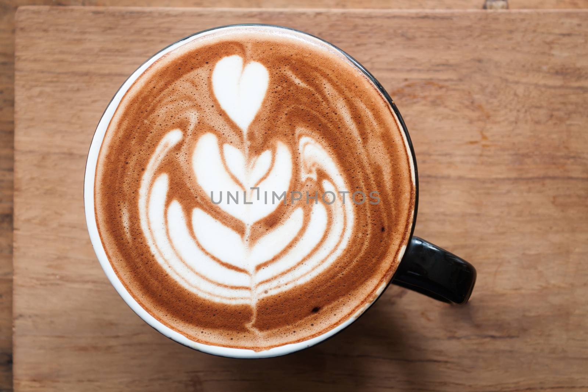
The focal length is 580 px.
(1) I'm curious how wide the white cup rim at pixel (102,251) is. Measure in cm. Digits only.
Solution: 9.5
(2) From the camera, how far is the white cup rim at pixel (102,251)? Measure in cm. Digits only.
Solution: 16.8
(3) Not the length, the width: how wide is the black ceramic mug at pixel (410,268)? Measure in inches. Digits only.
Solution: 3.7
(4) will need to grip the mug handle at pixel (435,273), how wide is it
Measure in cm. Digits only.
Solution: 1.5
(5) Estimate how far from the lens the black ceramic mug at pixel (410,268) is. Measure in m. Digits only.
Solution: 0.173
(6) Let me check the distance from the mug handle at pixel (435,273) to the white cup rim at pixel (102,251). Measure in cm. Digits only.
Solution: 9.8
